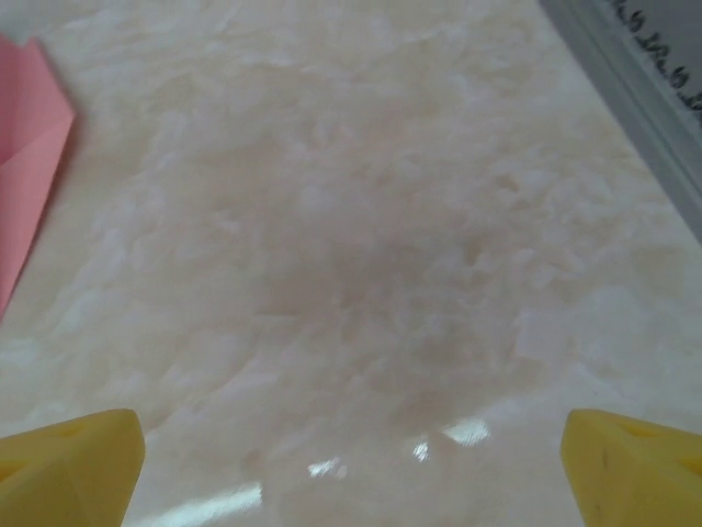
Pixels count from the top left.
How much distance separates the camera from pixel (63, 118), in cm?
Looks like 26.8 cm.
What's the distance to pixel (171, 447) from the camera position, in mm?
I'd estimate 198 mm.
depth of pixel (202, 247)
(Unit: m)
I'd say 0.235 m.
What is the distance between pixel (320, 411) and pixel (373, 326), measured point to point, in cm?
Close to 4.8 cm.
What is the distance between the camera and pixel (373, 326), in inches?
Estimated at 8.6 in.
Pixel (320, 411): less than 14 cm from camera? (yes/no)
No.
